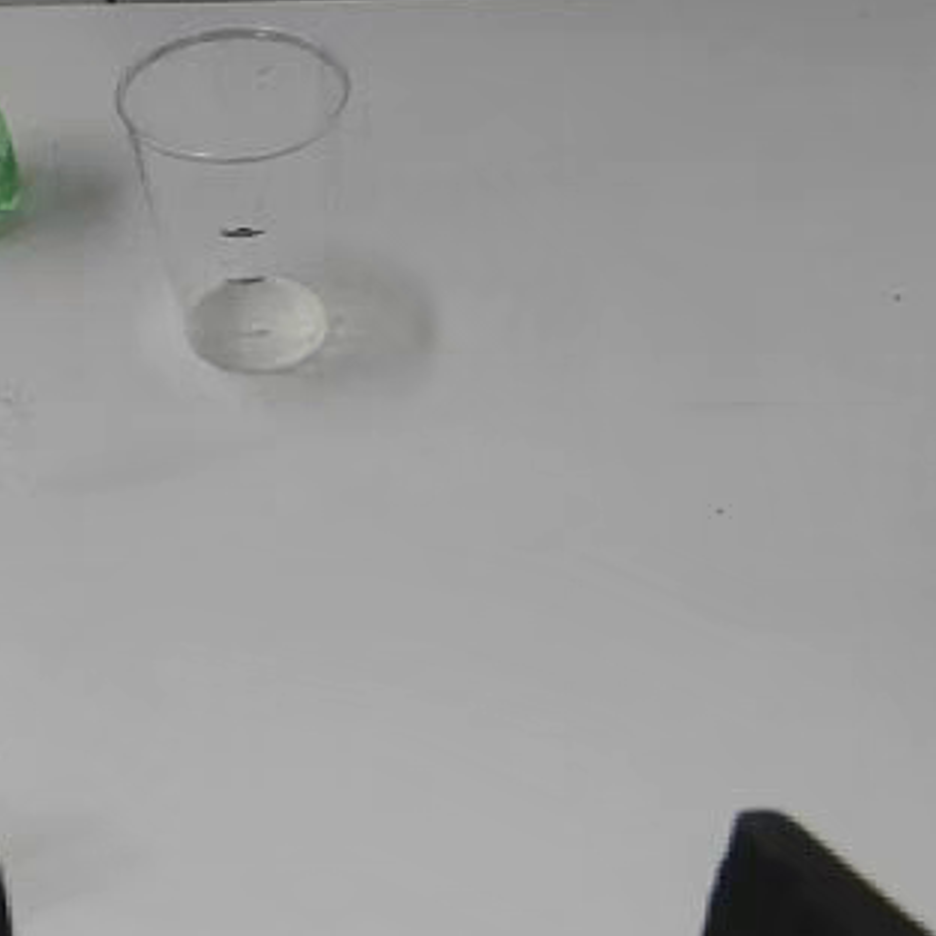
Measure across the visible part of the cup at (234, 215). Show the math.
True span ~ 10.8 cm
Edges: (234, 28), (234, 370)
Span in pixels = 370 - 28 = 342 px
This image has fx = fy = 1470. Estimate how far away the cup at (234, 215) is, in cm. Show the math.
Distance from the camera = focal length * true span / span in pixels = 1470 * 10.8 / 342 = 46.4 cm
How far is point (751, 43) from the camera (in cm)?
61.9
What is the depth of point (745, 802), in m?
0.39
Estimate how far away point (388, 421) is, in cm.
48.7
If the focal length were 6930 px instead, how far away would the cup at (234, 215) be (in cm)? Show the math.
Distance from the camera = focal length * true span / span in pixels = 6930 * 10.8 / 342 = 218.8 cm
